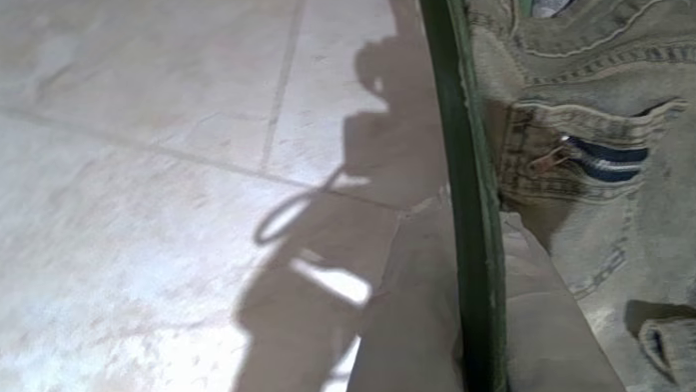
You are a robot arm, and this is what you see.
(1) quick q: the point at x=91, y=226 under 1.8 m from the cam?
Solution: Yes.
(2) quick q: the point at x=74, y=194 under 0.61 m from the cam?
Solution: No.
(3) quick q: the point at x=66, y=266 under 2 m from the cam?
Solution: Yes.
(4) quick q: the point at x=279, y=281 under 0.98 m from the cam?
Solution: Yes.
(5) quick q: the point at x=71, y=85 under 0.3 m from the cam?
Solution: No.
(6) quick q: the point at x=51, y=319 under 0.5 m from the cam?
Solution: No.
